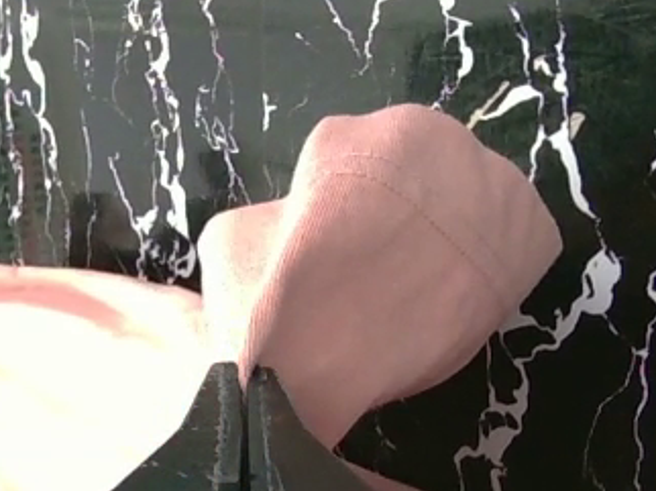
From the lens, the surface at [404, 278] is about 17.1 cm away.
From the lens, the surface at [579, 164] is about 25.4 cm away.
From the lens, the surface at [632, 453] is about 25.4 cm away.
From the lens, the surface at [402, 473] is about 32.1 cm away.
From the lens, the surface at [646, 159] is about 24.0 cm away.
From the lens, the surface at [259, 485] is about 8.9 cm away.
